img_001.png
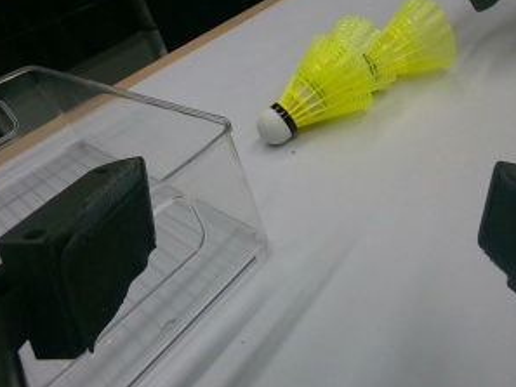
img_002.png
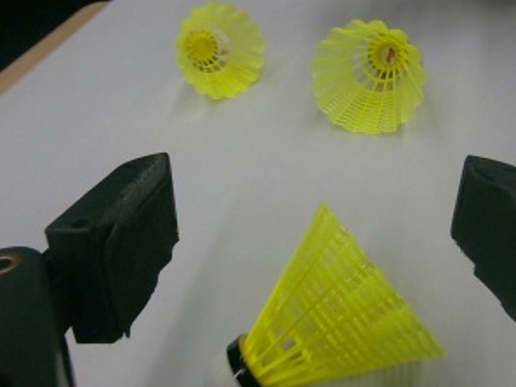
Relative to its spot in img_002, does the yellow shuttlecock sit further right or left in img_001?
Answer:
right
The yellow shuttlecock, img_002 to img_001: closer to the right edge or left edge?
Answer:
right edge
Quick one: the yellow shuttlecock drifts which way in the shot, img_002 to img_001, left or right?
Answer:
right
